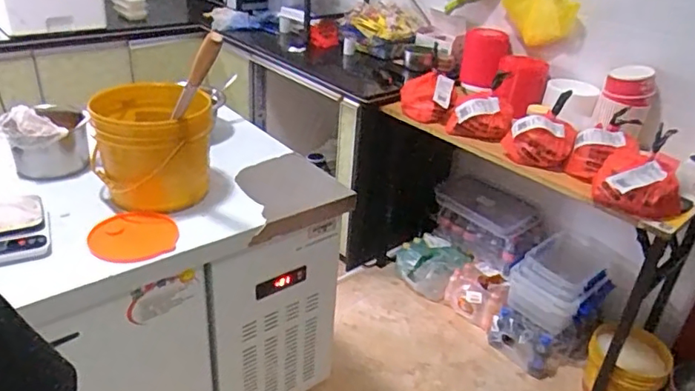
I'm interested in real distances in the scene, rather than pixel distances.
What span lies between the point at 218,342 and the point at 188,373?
90mm

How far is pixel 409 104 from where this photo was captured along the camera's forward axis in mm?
1763

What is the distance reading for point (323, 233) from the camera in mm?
1284

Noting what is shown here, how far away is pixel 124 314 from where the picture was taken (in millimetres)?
1027

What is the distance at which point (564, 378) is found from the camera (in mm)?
1801

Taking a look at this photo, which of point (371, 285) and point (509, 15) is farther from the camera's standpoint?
point (371, 285)

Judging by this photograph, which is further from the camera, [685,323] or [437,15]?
[437,15]

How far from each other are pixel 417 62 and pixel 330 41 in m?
0.43

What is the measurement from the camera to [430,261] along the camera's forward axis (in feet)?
6.83

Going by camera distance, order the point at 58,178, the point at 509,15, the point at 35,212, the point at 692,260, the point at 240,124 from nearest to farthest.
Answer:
the point at 35,212, the point at 58,178, the point at 240,124, the point at 692,260, the point at 509,15

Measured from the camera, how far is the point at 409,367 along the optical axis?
1840 mm

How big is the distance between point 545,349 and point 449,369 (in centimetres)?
33.2

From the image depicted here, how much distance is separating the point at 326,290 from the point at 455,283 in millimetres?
778

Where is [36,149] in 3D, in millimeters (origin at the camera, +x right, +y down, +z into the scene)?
(-657, -96, 1164)

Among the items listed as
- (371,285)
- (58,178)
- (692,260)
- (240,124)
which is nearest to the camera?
(58,178)

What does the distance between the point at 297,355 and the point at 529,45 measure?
1342mm

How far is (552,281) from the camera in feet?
5.77

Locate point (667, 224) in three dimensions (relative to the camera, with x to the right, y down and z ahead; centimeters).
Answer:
(79.5, 7.1, 134.4)

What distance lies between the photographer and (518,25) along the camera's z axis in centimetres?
196.0

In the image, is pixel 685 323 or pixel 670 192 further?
pixel 685 323

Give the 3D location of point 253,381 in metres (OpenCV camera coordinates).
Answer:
(-0.229, 0.452, 1.337)

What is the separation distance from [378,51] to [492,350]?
1197mm

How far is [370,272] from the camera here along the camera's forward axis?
219.7 centimetres
